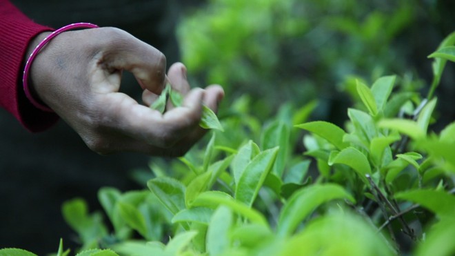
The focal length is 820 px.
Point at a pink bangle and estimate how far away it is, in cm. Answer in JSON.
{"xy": [36, 53], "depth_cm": 59.4}
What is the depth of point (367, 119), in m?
0.575
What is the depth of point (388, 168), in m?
0.551
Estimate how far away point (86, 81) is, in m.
0.555
